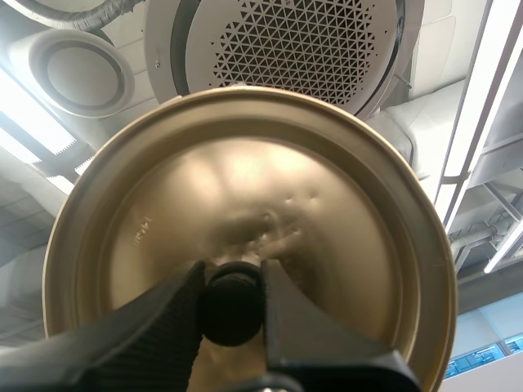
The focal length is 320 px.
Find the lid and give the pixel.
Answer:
(245, 188)

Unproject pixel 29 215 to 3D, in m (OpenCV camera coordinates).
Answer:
(-1.514, 0.133, 2.004)

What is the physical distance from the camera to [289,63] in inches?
34.96

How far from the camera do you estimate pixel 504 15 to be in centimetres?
99.1

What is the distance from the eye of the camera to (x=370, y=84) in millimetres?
1023

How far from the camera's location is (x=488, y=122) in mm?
1342

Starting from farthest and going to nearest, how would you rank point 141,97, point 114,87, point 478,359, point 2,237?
point 478,359 → point 2,237 → point 141,97 → point 114,87

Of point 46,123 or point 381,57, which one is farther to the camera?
point 46,123

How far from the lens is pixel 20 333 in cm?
225.7

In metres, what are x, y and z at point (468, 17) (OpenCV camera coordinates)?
(0.965, -0.853, 1.508)

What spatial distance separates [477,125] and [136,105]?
1.714 m

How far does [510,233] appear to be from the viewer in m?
2.532

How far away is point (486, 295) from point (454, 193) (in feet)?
8.072

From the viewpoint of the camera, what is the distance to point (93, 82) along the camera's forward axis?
3.556 feet

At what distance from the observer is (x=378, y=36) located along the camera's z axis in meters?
0.897

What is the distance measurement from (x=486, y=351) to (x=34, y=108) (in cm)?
419.7

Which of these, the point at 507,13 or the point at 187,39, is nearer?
the point at 187,39

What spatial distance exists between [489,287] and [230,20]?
399.8cm
